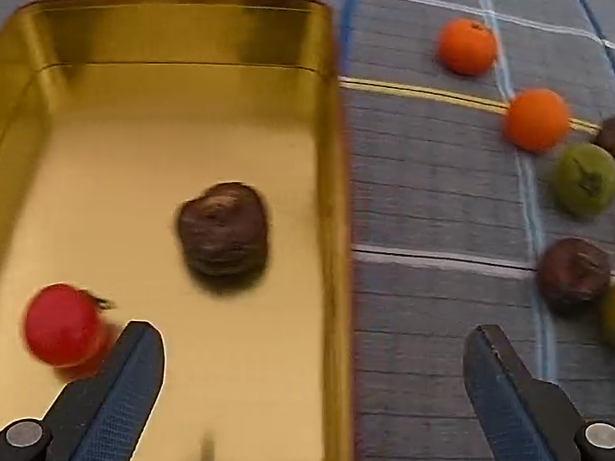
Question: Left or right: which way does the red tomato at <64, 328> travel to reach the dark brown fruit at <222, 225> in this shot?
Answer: right

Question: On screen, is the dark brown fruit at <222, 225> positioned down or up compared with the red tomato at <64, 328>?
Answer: up

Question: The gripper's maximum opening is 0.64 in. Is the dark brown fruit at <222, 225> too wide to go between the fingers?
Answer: yes

